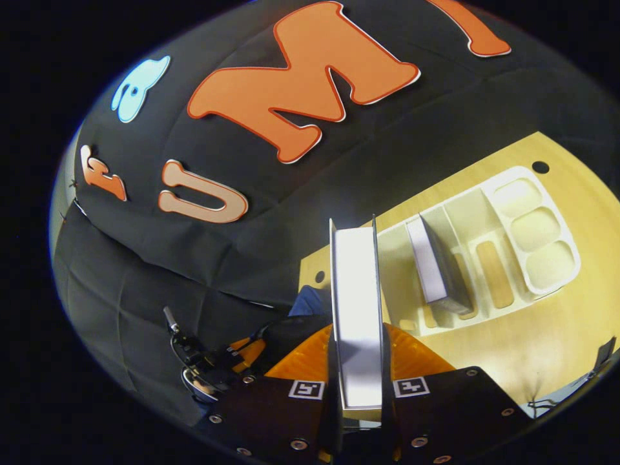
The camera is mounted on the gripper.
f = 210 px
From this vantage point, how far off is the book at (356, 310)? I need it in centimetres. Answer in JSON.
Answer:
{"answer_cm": 13.0}
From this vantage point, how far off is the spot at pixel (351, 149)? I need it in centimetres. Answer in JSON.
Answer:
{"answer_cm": 43.0}
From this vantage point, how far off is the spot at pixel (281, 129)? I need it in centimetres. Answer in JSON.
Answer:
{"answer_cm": 37.0}
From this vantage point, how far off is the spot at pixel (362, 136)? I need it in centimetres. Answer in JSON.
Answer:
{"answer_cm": 39.5}
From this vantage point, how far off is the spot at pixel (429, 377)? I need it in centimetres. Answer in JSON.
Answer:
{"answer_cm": 5.4}
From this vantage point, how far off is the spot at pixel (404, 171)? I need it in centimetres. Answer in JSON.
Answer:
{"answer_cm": 50.2}
